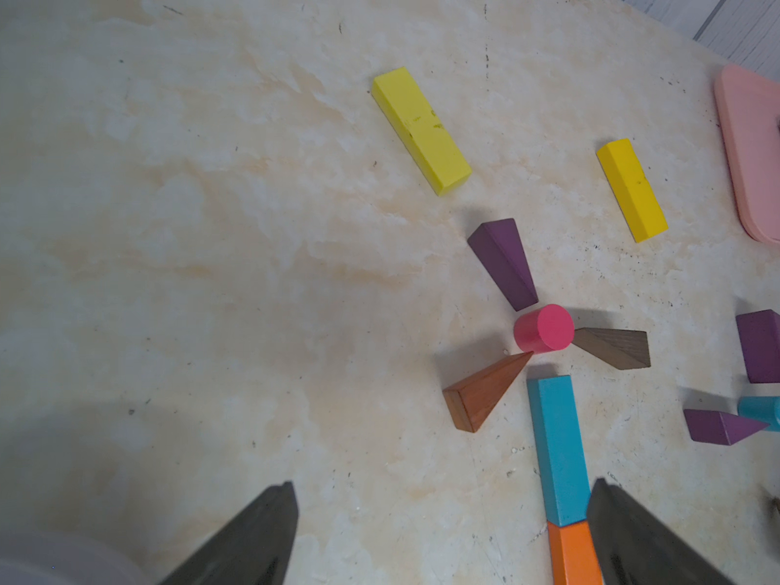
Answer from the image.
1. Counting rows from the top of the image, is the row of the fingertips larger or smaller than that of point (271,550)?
The row number is smaller for the fingertips.
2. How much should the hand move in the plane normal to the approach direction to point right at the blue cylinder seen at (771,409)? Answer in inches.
The gripper should go 11.4in to the right and 4.3in down.
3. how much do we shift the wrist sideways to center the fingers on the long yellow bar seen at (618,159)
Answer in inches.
6.6in to the right.
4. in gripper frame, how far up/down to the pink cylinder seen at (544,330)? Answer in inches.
The gripper should go 0.9in down.
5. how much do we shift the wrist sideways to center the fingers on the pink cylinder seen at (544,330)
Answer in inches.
2.9in to the right.
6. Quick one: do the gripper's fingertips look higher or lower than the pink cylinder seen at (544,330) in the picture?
In the picture, the gripper's fingertips appear lower than the pink cylinder seen at (544,330).
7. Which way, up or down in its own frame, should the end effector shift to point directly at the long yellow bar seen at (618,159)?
You'd move up.
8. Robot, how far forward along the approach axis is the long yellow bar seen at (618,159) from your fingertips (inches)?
Roughly 10.3in.
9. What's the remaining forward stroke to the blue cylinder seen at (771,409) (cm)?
Something like 15.2cm.
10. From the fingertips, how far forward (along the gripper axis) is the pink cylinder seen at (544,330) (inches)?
Roughly 5.0in ahead of the tips.
